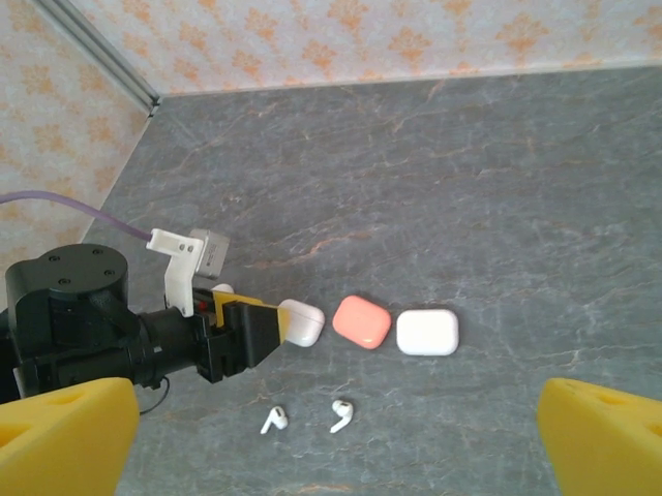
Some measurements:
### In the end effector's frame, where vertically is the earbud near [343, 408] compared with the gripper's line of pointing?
9.6 inches down.

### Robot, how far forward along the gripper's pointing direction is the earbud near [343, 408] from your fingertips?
Approx. 8.5 inches.

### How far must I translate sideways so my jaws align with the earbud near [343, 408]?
0.3 inches to the right.

